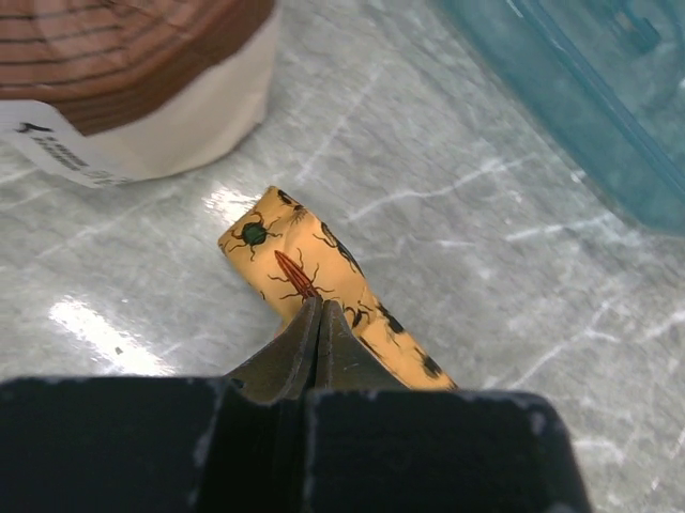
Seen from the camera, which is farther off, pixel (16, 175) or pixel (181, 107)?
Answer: pixel (16, 175)
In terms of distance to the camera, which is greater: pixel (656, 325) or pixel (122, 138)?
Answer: pixel (656, 325)
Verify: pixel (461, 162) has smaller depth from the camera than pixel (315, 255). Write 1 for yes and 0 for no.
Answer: 0
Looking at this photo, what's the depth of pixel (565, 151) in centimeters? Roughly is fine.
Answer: 27 centimetres
